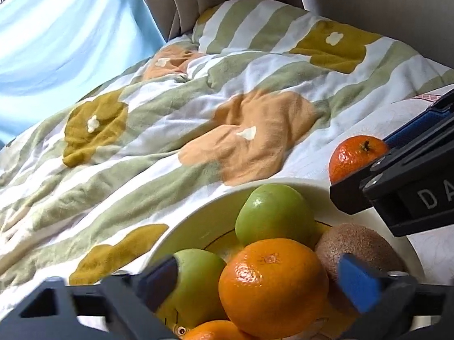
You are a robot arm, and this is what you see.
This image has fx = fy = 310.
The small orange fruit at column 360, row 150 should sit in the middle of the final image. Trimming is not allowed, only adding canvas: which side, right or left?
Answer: Right.
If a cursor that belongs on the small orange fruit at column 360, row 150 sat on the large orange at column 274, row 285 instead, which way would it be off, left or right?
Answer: Left.
